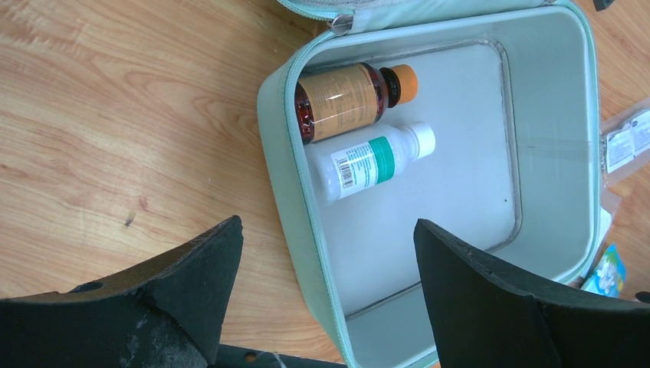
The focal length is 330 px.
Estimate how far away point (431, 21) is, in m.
0.198
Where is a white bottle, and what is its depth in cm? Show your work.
Location: (355, 160)
Edge pixels: (364, 128), (381, 182)
Apparent size = sqrt((381 - 364)**2 + (182 - 128)**2) = 57 px
Actual size ~ 4.0 cm
Depth = focal length * actual size / apparent size = 330 * 4.0 / 57 = 23.2 cm
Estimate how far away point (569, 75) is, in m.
0.268
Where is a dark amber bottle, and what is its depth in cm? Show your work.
Location: (346, 96)
Edge pixels: (348, 66), (363, 126)
Apparent size = sqrt((363 - 348)**2 + (126 - 66)**2) = 62 px
Actual size ~ 4.1 cm
Depth = focal length * actual size / apparent size = 330 * 4.1 / 62 = 21.8 cm
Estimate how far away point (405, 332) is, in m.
0.255
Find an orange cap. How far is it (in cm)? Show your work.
Location: (407, 77)
Edge pixels: (402, 64), (409, 101)
Apparent size = sqrt((409 - 402)**2 + (101 - 64)**2) = 38 px
Actual size ~ 2.7 cm
Depth = focal length * actual size / apparent size = 330 * 2.7 / 38 = 23.4 cm
